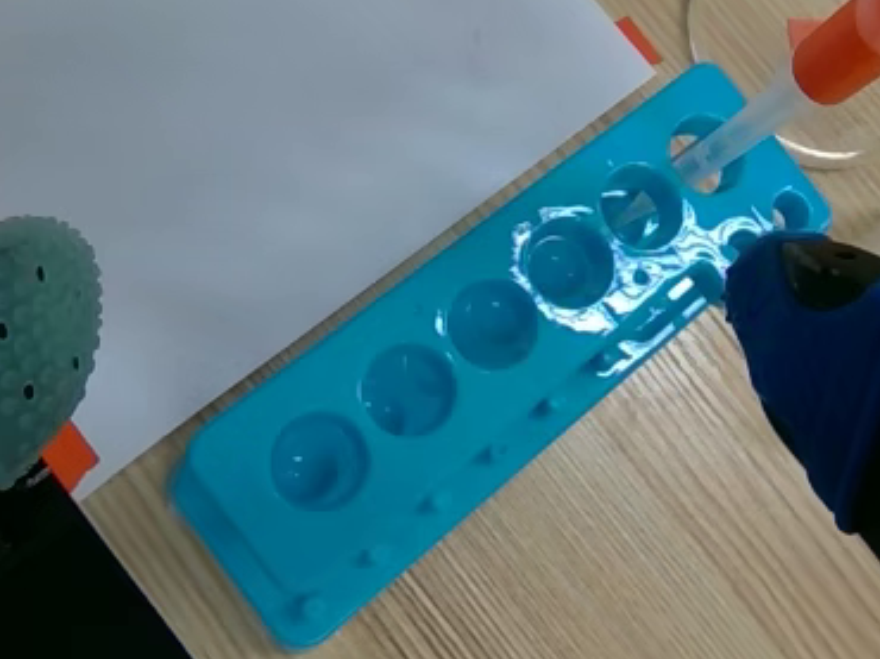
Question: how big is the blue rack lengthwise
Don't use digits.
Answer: six inches

